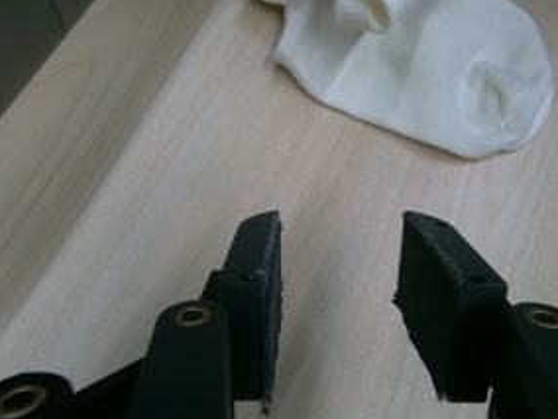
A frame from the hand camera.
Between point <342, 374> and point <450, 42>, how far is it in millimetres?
around 142 mm
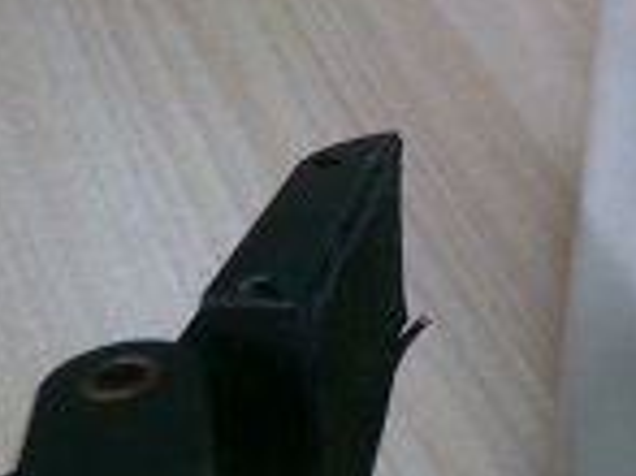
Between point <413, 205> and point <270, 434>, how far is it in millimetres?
around 84 mm
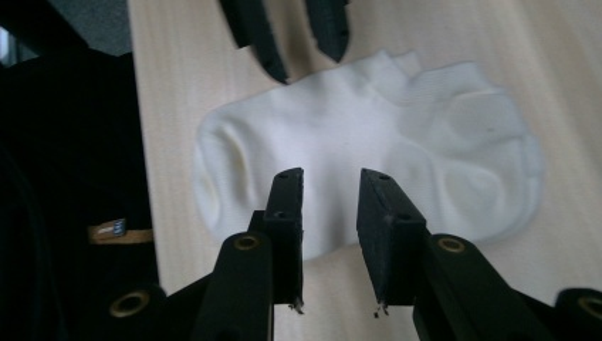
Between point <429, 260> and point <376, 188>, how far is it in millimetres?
around 25 mm
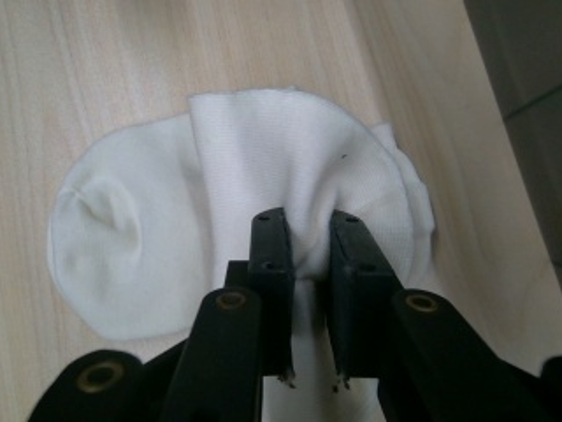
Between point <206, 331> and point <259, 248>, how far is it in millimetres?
around 26 mm
